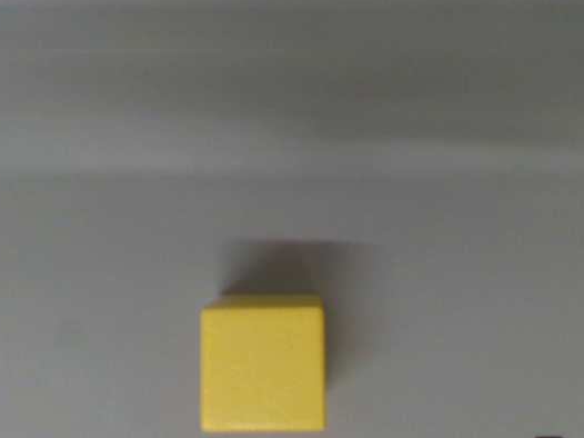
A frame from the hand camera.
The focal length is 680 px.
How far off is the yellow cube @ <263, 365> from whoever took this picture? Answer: It's roughly 9.5in from the lens.
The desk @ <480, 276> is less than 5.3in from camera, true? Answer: Nope
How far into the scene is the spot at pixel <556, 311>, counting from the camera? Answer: About 11.0in.
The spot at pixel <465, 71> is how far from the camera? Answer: Approximately 10.9in.
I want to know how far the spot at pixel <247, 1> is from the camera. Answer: The depth is 11.0in.
